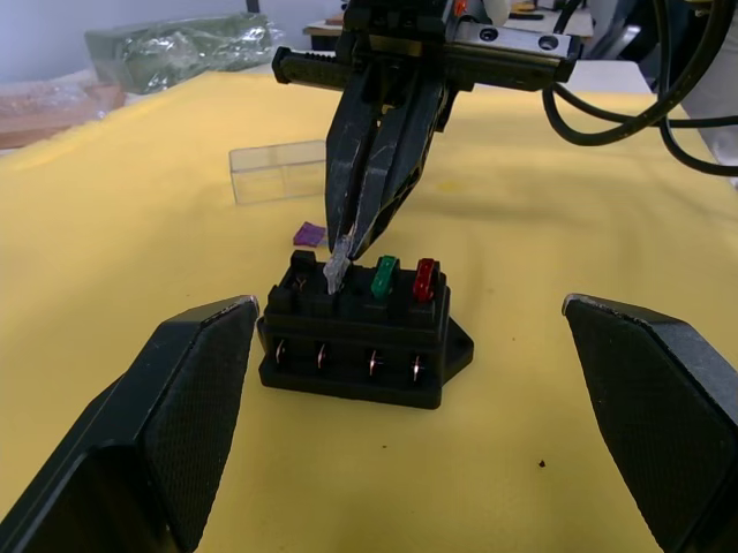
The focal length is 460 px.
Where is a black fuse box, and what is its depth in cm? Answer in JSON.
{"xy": [358, 339], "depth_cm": 16.6}
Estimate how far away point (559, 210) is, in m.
0.282
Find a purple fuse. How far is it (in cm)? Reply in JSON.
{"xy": [308, 233], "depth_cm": 26.6}
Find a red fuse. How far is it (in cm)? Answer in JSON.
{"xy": [424, 280], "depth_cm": 16.5}
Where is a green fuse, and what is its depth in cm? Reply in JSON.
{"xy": [384, 278], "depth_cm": 16.9}
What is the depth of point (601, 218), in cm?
27.2
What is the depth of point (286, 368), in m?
0.177
